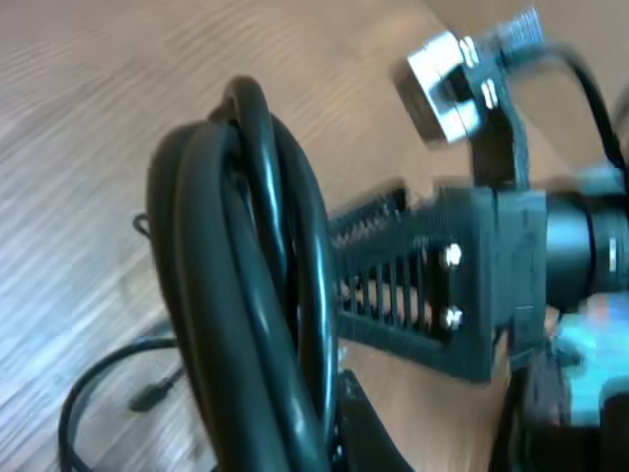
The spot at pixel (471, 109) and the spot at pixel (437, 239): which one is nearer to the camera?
The spot at pixel (437, 239).

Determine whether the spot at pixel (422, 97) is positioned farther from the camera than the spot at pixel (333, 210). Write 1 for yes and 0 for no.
0

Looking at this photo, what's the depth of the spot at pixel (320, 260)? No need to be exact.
Around 8 cm.

